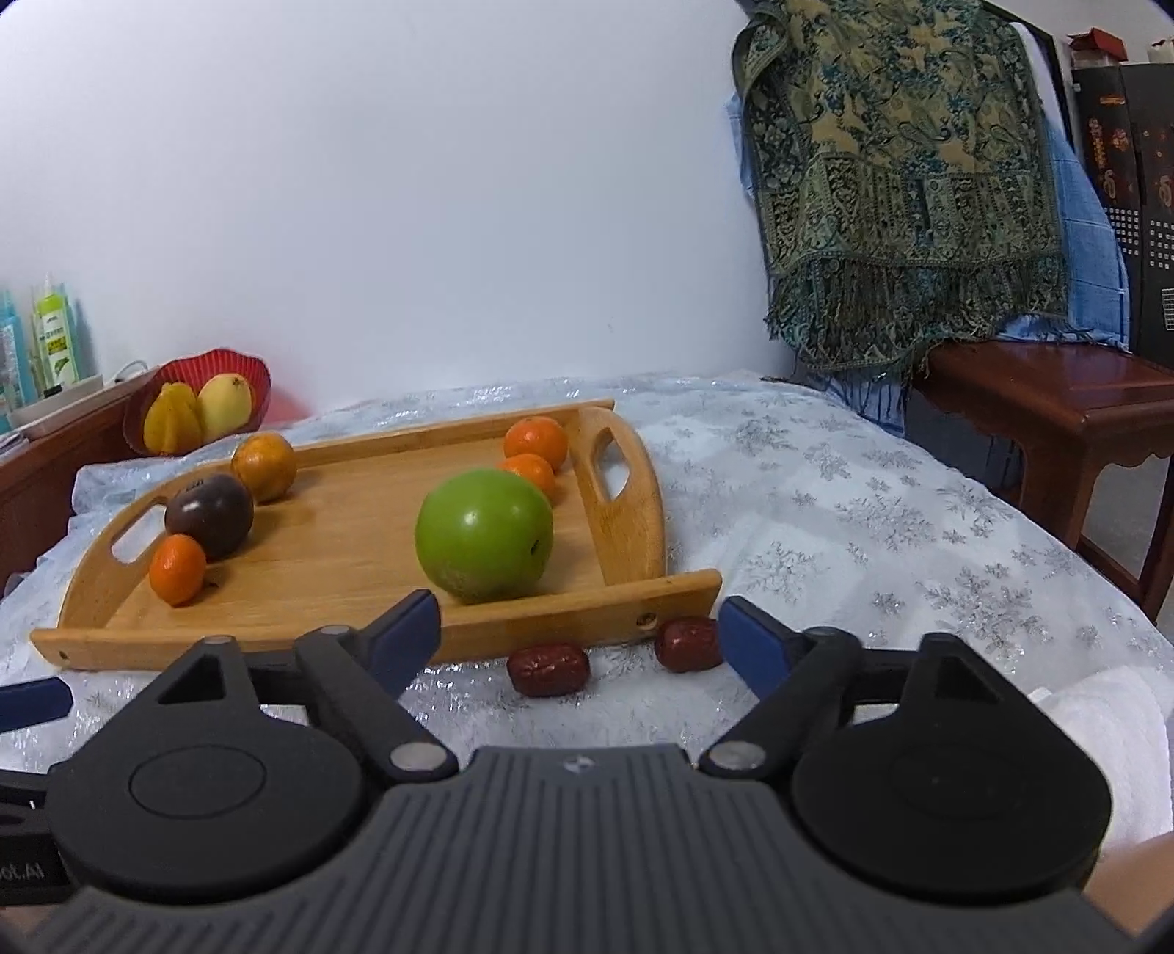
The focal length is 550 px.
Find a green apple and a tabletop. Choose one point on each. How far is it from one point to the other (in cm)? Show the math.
Green apple: pixel (485, 534), depth ≈ 21.3 cm
Tabletop: pixel (844, 513), depth ≈ 30.2 cm
Difference in the image plane ≈ 19.6 cm
Depth difference = 30.2 - 21.3 = 8.9 cm
Distance = √(difference in the image plane² + depth difference²) = √(19.6² + 8.9²) = 21.5 cm
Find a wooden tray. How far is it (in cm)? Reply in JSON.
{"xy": [345, 575], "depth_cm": 27.1}
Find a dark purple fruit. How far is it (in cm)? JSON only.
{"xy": [210, 513], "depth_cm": 28.0}
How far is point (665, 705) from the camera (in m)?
0.188
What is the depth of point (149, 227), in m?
0.610
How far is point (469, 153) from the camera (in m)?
0.648
